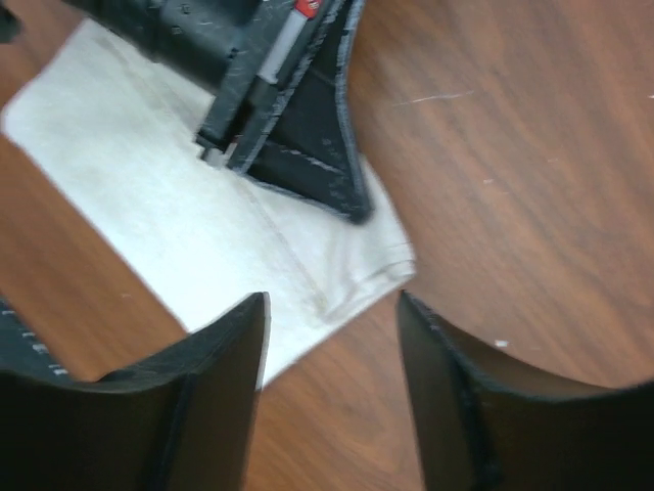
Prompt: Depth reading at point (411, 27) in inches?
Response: 8.9 inches

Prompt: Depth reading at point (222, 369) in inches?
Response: 3.6 inches

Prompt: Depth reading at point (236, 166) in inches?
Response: 7.6 inches

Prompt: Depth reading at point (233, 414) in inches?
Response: 4.0 inches

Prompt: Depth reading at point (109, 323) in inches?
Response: 11.8 inches

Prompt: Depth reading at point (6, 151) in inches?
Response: 11.0 inches

